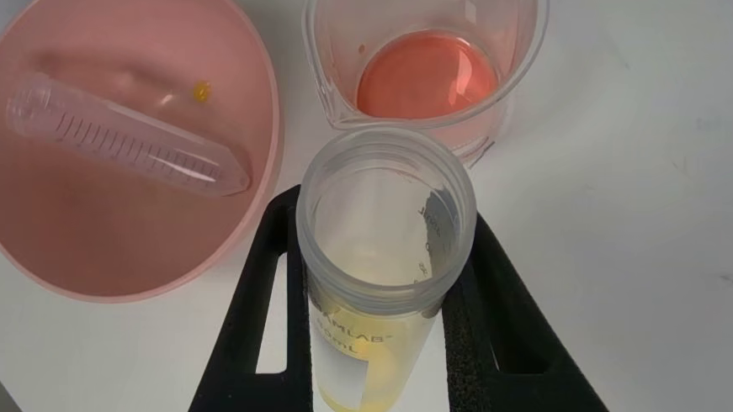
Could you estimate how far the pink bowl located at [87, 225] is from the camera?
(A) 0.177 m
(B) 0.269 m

B

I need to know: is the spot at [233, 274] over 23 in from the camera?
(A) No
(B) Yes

A

